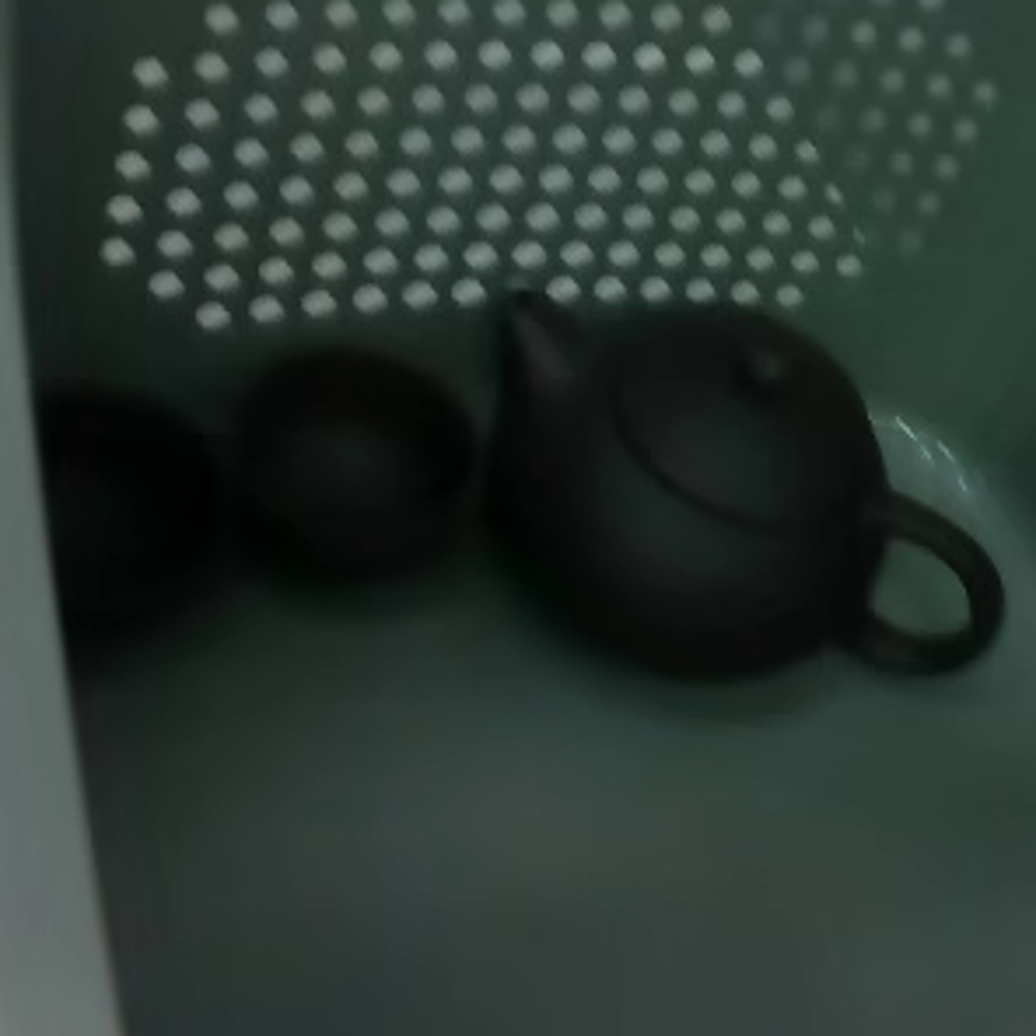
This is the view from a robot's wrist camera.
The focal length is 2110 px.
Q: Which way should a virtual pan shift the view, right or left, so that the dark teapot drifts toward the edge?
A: left
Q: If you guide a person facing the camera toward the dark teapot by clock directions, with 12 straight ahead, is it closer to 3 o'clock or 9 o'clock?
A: 9 o'clock
